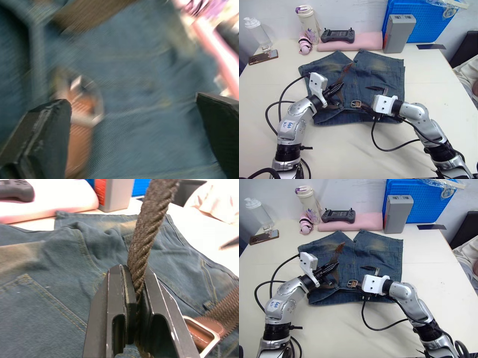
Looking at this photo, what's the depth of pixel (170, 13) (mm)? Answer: 383
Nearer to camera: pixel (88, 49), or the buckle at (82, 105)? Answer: buckle at (82, 105)
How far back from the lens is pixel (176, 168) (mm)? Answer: 193
